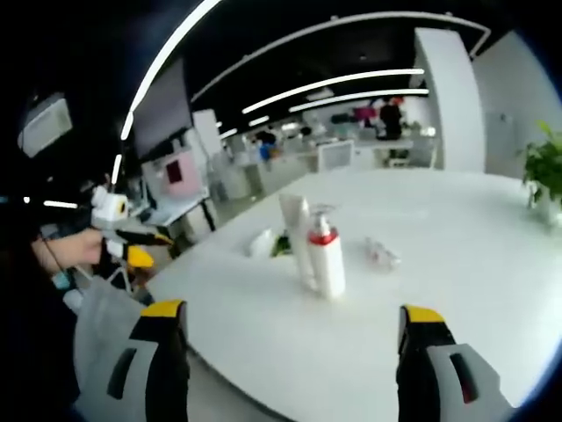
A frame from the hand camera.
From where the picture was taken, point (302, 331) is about 26.0 cm away.
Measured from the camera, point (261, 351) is 23.6 cm away.
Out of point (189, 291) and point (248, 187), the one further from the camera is point (248, 187).
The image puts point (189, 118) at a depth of 53.4 cm.
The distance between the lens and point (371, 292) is 29.4 cm.
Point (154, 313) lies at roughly 7.2 cm from the camera.
